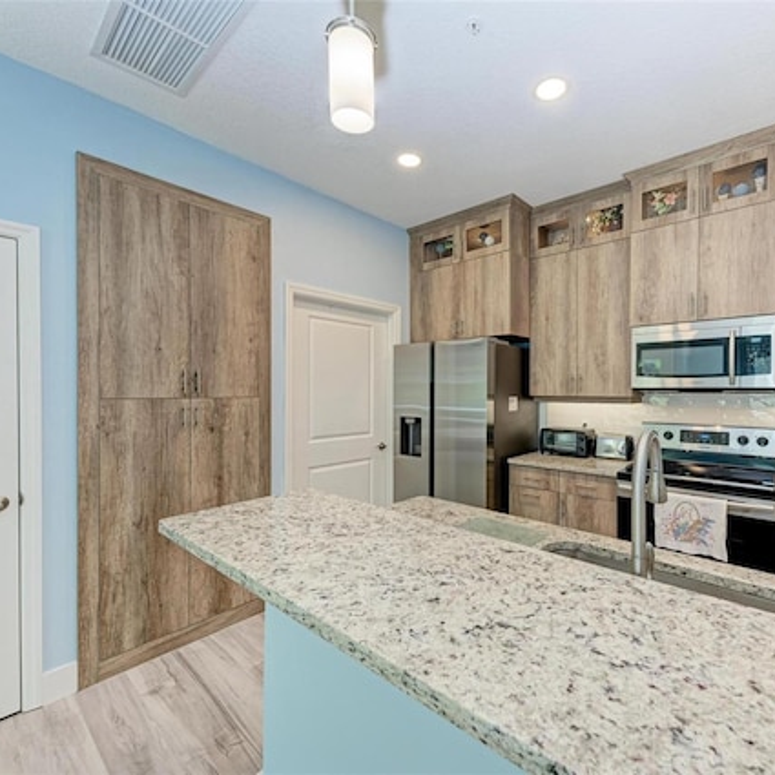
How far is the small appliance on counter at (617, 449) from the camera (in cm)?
330.3
